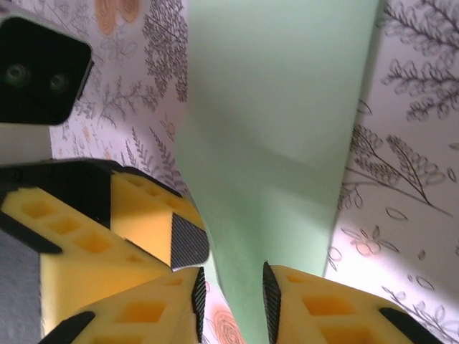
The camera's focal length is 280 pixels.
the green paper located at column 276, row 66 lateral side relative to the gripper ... Right.
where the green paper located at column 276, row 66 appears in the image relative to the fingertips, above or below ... Above.
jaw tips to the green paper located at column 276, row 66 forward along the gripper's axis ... 0.050 m.
